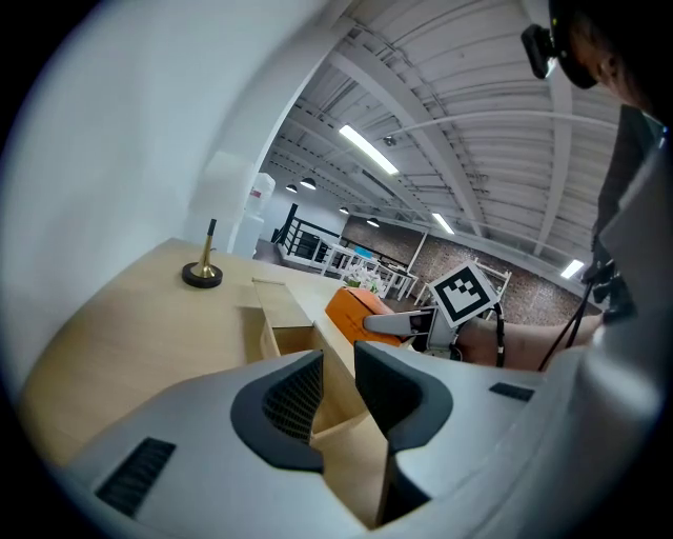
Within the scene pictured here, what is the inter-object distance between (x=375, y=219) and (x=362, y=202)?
782 mm

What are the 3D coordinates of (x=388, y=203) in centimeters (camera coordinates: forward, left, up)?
(459.0, -156.0, 198.4)

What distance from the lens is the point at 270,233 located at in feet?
15.896

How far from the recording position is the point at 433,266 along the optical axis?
409.4cm

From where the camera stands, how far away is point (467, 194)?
2203 mm

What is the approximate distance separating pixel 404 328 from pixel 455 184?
2.930m

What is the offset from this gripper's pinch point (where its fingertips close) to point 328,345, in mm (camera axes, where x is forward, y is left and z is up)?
(189, 27, -104)

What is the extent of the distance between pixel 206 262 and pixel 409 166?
352.0cm

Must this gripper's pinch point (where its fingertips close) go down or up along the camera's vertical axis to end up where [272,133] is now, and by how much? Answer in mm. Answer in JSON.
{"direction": "up", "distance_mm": 974}

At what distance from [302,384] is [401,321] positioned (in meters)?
0.170

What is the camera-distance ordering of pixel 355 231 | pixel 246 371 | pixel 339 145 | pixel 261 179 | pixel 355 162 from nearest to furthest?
1. pixel 246 371
2. pixel 261 179
3. pixel 339 145
4. pixel 355 162
5. pixel 355 231

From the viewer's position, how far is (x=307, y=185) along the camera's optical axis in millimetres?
4034

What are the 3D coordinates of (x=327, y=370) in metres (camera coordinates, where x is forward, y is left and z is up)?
(0.283, 0.021, -0.204)

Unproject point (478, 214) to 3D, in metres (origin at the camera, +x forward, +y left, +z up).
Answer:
(2.653, -3.032, 1.153)

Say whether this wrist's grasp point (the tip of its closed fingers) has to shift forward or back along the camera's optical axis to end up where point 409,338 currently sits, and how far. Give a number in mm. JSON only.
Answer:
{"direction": "forward", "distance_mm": 103}

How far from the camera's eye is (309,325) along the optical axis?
346 millimetres

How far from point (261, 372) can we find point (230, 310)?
1.273 feet

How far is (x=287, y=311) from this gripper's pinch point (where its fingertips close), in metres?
0.295

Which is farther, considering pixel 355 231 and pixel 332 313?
pixel 355 231

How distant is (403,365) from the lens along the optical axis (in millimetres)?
72

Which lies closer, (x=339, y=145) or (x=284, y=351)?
(x=284, y=351)

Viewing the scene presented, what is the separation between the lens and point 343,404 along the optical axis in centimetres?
23.4

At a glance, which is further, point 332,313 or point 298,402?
point 332,313

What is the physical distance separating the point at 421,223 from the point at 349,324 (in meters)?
5.048

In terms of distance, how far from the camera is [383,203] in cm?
462.2

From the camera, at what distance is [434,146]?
1.535 m

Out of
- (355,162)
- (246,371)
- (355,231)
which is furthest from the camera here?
(355,231)
